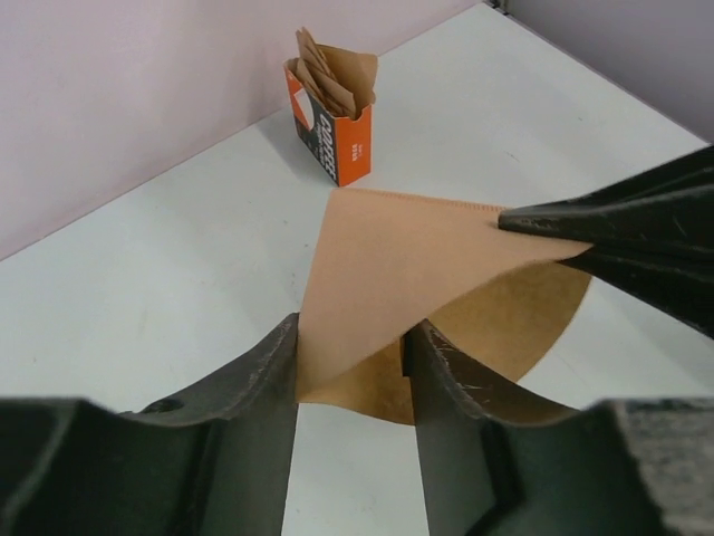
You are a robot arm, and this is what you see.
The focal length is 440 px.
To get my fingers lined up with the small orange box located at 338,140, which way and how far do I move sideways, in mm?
left: 25

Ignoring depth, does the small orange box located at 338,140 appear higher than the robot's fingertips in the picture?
yes

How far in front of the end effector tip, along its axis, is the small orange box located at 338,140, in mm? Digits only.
402

